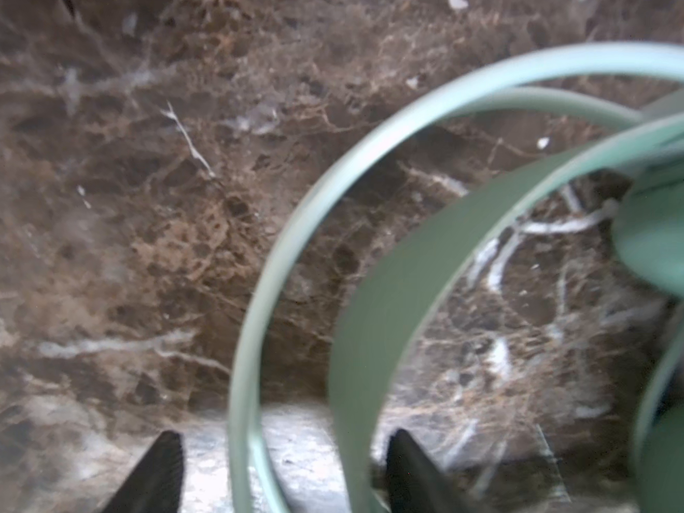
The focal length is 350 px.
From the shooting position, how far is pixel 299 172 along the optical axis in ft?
0.382

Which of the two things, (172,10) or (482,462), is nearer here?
(172,10)

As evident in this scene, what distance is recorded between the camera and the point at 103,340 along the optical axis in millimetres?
100

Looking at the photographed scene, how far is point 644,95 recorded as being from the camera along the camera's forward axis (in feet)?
0.511

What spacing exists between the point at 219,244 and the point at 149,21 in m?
0.068

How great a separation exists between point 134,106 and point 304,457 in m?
0.123

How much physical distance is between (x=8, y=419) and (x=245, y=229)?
9.3cm

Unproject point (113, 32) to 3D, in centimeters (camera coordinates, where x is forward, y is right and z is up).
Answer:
(9.6, -7.0, 6.4)

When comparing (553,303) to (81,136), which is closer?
(81,136)

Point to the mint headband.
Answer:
(381, 293)

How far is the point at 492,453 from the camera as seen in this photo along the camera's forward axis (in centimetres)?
14.5

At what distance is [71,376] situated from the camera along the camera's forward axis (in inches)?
3.84

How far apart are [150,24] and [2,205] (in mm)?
69

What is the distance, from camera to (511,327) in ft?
0.474

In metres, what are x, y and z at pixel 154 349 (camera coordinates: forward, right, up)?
(0.105, -0.061, -0.028)

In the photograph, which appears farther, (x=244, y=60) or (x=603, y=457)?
(x=603, y=457)

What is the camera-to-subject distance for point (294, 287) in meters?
0.118

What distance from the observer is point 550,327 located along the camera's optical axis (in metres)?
0.149
